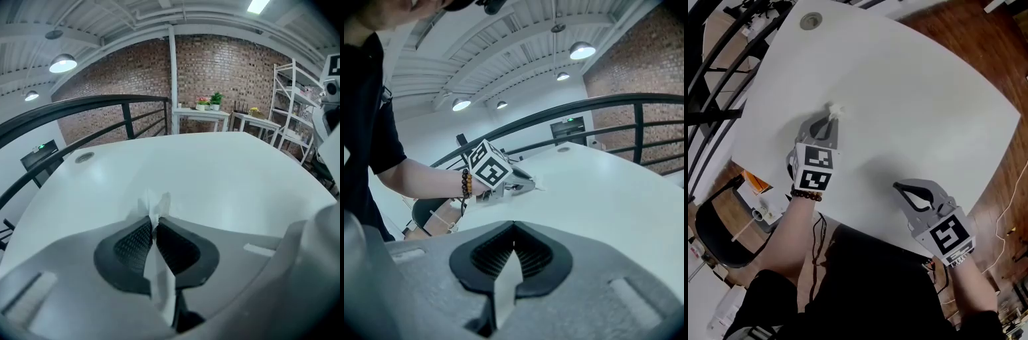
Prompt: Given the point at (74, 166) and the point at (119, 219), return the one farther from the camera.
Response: The point at (74, 166), I'd say.

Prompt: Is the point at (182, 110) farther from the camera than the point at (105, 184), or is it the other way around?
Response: That would be the point at (182, 110).

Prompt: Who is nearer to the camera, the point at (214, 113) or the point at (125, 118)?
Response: Closer: the point at (125, 118)

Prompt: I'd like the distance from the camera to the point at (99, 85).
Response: Depth: 1847 mm.

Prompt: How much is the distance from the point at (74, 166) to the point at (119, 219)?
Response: It comes to 235 mm.

